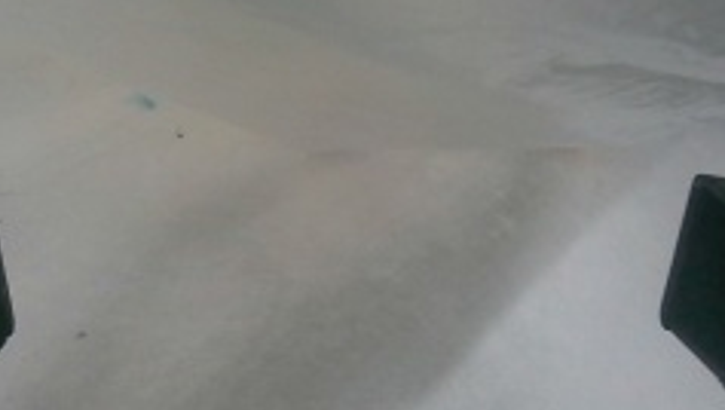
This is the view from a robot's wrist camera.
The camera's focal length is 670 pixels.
> How much larger is the depth of the spot at pixel (319, 99) than that of the spot at pixel (383, 240)? In inches, please.
~1.7 inches
> So how far away from us is the spot at pixel (515, 249) in this picture? In inches, please.
~8.4 inches
> Find the real distance, not the image one, between the spot at pixel (319, 99) and the spot at pixel (383, 240). In inches, please.
~2.8 inches
> how far is it the spot at pixel (438, 194) to the spot at pixel (16, 47)
In inches, please.
~6.3 inches
> From the viewpoint of this shot, is the spot at pixel (53, 393) under 3.7 inches away?
no
